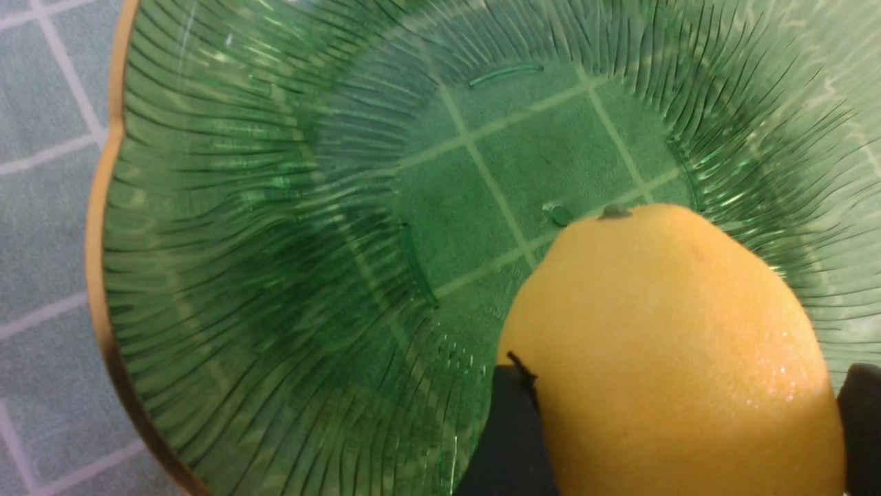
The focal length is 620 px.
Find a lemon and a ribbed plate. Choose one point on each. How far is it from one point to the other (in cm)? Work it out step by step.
Lemon: at (674, 344), depth ≈ 10.1 cm
Ribbed plate: at (275, 241), depth ≈ 16.7 cm
Difference in the image plane ≈ 8.4 cm
Depth difference = 16.7 − 10.1 = 6.6 cm
Distance = √(difference in the image plane² + depth difference²) = √(8.4² + 6.6²) = 10.7 cm
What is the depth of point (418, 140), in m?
0.194
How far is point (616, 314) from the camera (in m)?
0.106
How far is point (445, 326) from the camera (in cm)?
18.6
